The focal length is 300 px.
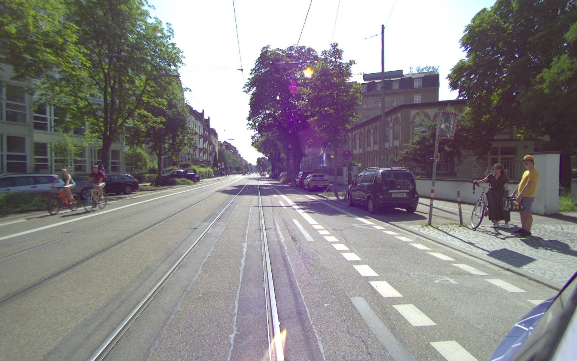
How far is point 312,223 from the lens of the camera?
8577mm

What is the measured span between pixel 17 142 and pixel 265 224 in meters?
26.5

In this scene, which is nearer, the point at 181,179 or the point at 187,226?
the point at 187,226

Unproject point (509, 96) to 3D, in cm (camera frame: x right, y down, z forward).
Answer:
(1467, -508, 1949)

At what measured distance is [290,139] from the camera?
35236 mm

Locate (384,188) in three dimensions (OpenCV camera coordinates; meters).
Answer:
(3.48, 0.37, 10.41)

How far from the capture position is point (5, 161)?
867 inches

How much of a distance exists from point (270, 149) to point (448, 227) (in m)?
62.6

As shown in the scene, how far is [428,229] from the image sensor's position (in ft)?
25.6

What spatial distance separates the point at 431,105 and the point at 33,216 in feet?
102

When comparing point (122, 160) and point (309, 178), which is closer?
point (309, 178)

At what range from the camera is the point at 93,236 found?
6881mm

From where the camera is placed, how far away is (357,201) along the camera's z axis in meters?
12.5

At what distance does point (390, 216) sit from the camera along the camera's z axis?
10.0m

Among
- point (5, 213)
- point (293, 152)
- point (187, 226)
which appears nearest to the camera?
point (187, 226)

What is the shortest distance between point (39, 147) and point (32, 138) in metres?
8.31

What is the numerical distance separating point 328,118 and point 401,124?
54.8 ft

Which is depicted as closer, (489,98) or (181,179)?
(489,98)

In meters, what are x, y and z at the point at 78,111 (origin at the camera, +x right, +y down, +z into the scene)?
(-17.17, -5.26, 24.88)

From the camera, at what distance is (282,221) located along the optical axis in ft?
28.9

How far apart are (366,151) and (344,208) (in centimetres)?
3044

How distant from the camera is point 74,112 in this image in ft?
75.4

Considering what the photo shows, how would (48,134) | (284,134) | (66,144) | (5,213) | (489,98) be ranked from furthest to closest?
(284,134) > (48,134) > (66,144) > (489,98) > (5,213)
